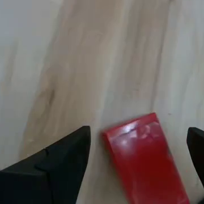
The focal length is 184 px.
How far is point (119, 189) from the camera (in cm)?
11.9
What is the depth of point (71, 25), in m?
0.13
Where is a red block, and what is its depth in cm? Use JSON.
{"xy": [143, 156], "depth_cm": 11.1}
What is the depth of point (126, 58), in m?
0.13
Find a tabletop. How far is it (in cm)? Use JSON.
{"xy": [26, 67], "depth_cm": 11.6}
